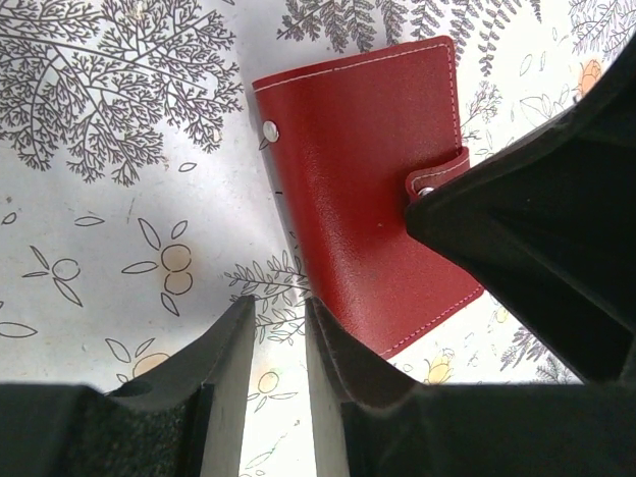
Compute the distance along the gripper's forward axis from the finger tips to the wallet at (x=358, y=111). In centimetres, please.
4.4
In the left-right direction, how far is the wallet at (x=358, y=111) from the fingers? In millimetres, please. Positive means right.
25
